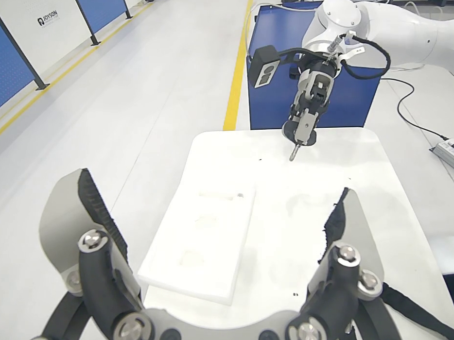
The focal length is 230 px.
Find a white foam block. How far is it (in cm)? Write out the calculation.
Pixel: (194, 252)
Edge pixels: (159, 227), (243, 245)
Size in the image = √((243 - 159)² + (245 - 227)²) = 86 px
Physical size ≈ 20.2 cm
Distance from the camera = focal length · physical size / size in the image = 230 · 20.2 / 86 = 54.0 cm
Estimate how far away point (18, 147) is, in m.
2.073
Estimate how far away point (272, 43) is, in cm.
78.7
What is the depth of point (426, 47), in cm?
39.2
